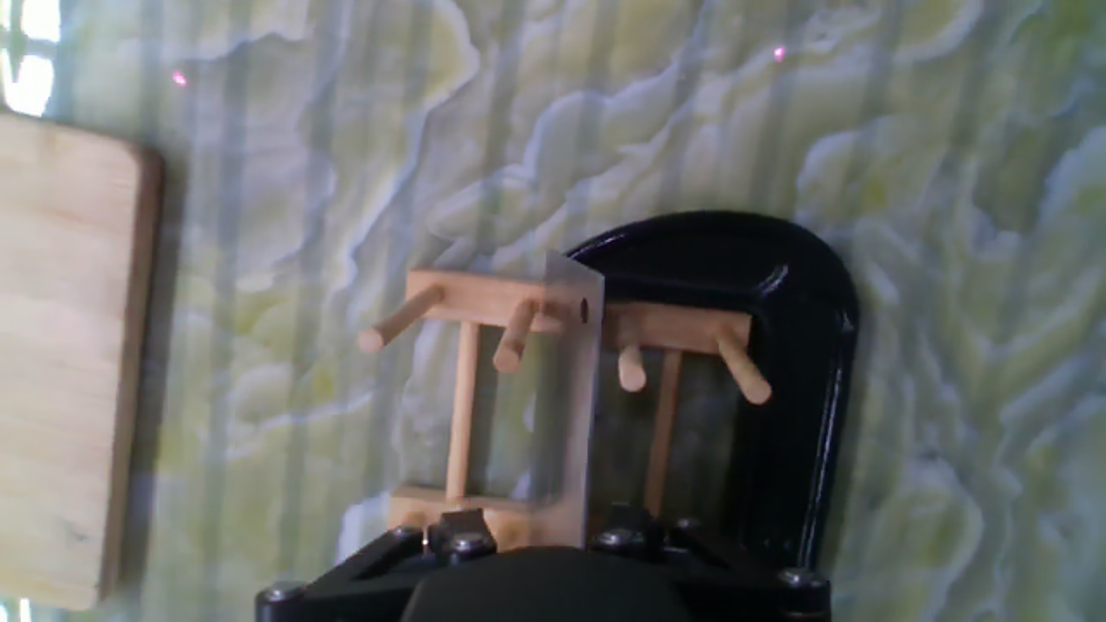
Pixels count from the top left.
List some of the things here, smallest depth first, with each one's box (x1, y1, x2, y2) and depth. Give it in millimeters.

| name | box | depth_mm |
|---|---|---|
| wooden rack | [359, 270, 771, 549] | 328 |
| wooden cutting board | [0, 112, 159, 610] | 350 |

